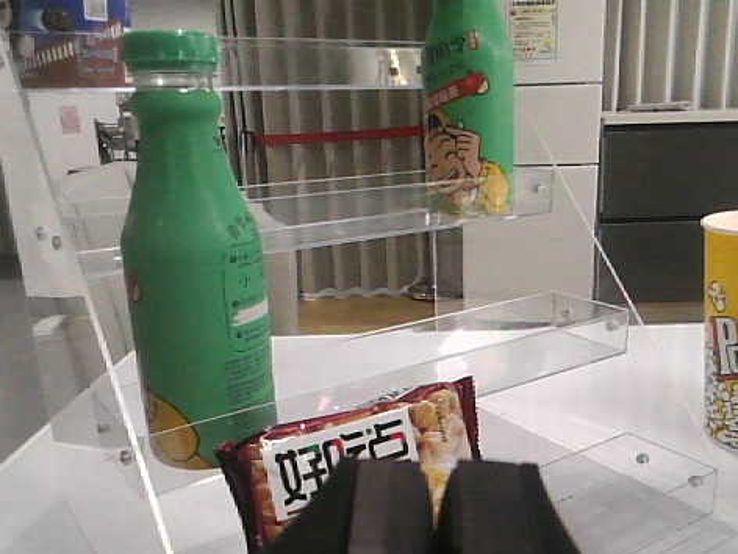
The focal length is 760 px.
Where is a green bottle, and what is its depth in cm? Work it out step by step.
Location: (193, 254)
Edge pixels: (163, 31), (217, 444)
Size in pixels = √((217 − 163)² + (444 − 31)²) = 417 px
True size ≈ 18.7 cm
Distance from the camera = focal length × true size / size in pixels = 760 × 18.7 / 417 = 34.1 cm
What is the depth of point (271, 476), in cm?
34.9
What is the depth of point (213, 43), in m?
0.34
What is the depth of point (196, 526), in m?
0.53
